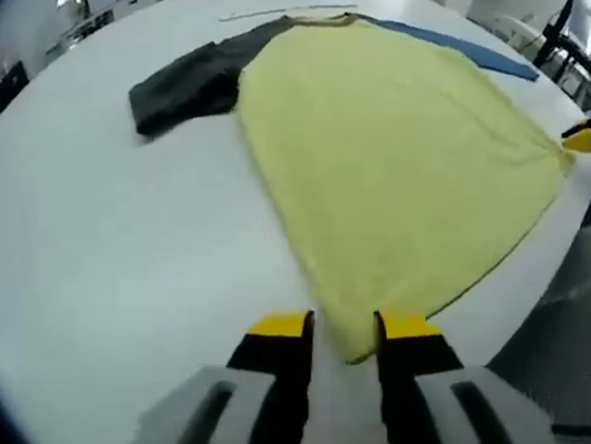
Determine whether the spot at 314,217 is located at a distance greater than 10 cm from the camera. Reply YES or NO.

YES.

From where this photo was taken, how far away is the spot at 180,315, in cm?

13.7 cm from the camera.

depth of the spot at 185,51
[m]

Depth: 0.294 m.

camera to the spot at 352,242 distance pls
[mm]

Roughly 155 mm from the viewpoint.

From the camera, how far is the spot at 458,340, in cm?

About 12.1 cm from the camera.

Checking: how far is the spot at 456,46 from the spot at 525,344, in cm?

It comes to 48.6 cm.

